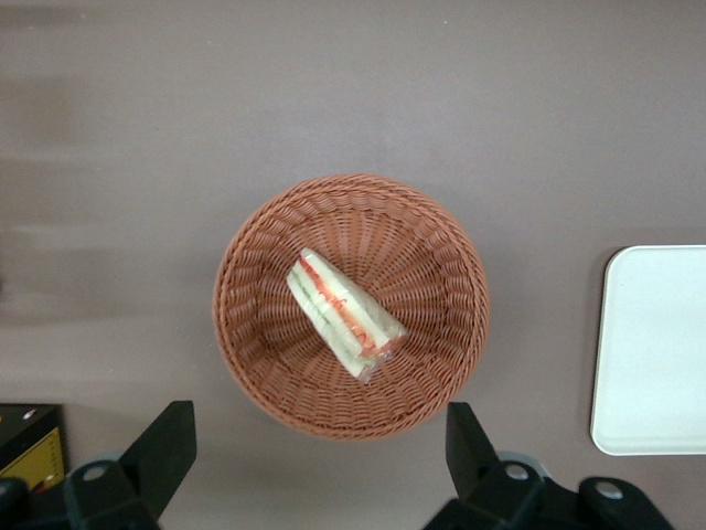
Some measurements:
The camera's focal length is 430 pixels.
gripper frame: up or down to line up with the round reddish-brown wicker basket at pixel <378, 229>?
up

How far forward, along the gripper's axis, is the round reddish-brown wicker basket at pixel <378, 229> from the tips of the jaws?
12.8 in

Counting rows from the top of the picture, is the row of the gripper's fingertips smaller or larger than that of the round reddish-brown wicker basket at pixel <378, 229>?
larger

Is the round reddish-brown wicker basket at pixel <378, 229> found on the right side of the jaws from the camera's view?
yes

